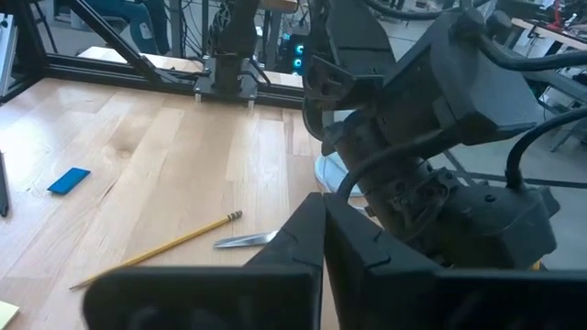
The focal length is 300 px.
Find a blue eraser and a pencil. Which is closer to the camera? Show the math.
Blue eraser: at (69, 180), depth: about 37.8 cm
Pencil: at (156, 247), depth: about 32.4 cm
Comparison: 32.4 < 37.8
Closer: pencil
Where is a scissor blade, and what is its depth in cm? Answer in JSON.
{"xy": [246, 240], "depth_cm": 35.6}
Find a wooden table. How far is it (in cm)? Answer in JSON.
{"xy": [138, 157], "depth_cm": 44.2}
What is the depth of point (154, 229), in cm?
34.8
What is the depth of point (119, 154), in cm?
43.9
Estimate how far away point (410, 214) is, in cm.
20.3
